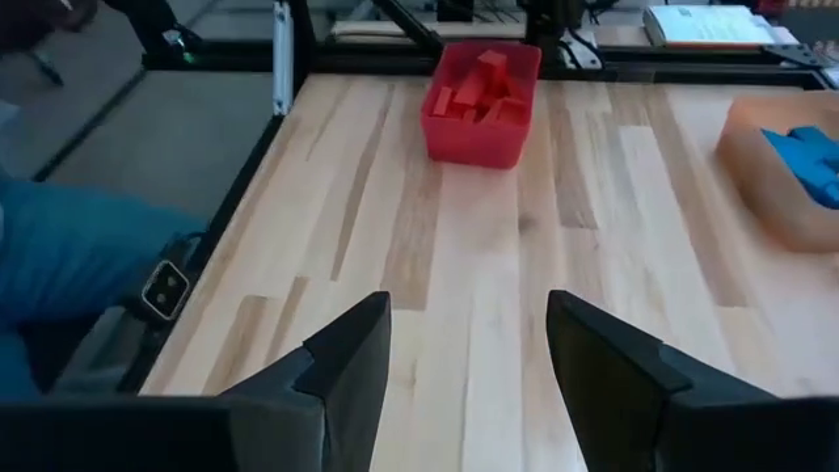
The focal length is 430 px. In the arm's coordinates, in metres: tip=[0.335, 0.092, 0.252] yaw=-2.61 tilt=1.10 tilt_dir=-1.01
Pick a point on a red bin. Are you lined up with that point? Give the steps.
Red bin: at (481, 143)
Where the gripper would land if lowered straight down: below the image
Error right in the image ≈ 0.044 m
Error up in the image ≈ 0.356 m
Image right, in the arm's axes = (cos(yaw), sin(yaw)) = (cos(-2.61), sin(-2.61)) = (-0.862, -0.507)
Image up, in the arm's axes = (-sin(yaw), cos(yaw)) = (0.507, -0.862)
Move = error right × image right + error up × image up = 0.044 × (-0.862, -0.507) + 0.356 × (0.507, -0.862) = (0.143, -0.329) m
Goal = tip + move = (0.335, 0.092) + (0.143, -0.329) = (0.478, -0.237) m
Distance to move = √(0.143² + (-0.329)²) = 0.359 m
Lined up (within 0.02 m)? 0.359 ≥ 0.02, so no
